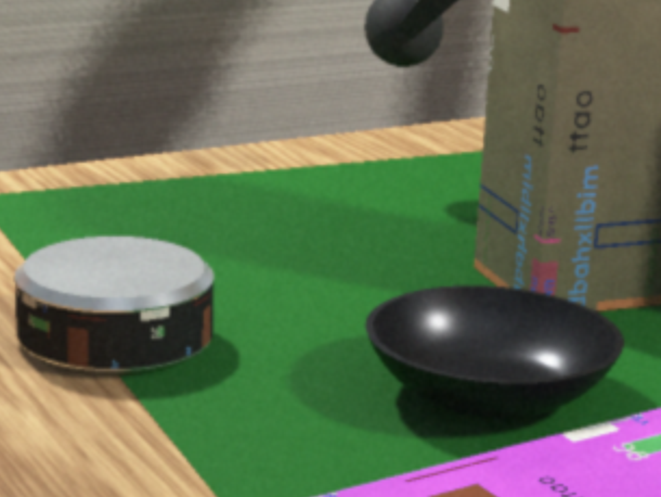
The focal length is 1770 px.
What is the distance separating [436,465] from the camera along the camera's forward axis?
671mm

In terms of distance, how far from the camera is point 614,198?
814 mm

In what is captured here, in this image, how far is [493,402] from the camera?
68.6cm

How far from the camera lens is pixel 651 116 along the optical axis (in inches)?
31.73

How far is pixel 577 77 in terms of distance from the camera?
0.786m
